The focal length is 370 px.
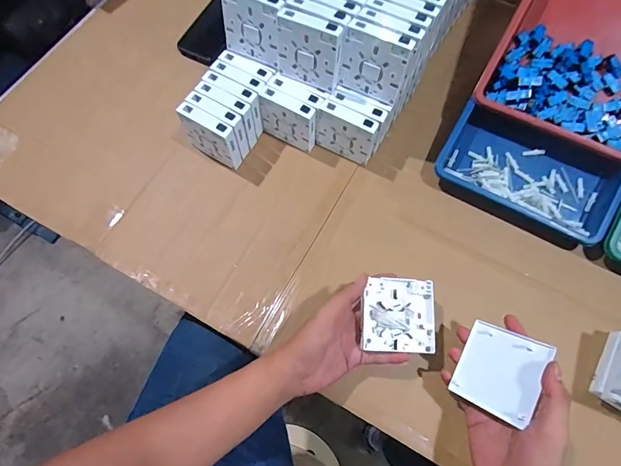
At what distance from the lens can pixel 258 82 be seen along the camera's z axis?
53.8cm

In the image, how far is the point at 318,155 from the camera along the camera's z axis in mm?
592

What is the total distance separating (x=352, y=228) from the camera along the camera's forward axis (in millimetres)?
555

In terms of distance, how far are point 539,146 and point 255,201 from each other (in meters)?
0.43

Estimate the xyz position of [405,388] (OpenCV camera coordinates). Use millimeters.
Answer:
(119, 193, 465)

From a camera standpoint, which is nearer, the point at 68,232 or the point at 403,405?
the point at 403,405

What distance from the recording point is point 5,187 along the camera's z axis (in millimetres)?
577

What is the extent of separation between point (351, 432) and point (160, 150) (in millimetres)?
991

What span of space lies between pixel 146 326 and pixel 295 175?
3.057 ft

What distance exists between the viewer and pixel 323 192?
56.5 centimetres

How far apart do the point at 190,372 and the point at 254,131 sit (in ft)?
1.18

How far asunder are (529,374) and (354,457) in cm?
88.9

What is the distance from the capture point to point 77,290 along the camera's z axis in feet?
4.05

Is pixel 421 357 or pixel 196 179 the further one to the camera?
pixel 196 179

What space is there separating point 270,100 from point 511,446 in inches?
19.71

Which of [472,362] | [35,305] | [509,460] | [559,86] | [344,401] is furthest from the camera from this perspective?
[35,305]

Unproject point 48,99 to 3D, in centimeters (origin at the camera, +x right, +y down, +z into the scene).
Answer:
(-44.3, -22.5, 63.0)

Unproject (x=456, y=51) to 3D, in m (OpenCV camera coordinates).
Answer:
(0.257, -0.320, 0.657)

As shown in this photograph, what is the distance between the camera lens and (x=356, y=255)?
54.7cm

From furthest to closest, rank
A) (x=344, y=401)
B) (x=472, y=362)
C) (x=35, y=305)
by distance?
(x=35, y=305), (x=344, y=401), (x=472, y=362)

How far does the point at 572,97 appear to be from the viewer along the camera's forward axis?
0.53 m

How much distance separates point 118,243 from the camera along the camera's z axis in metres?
0.54

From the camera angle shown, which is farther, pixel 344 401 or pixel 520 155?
pixel 520 155
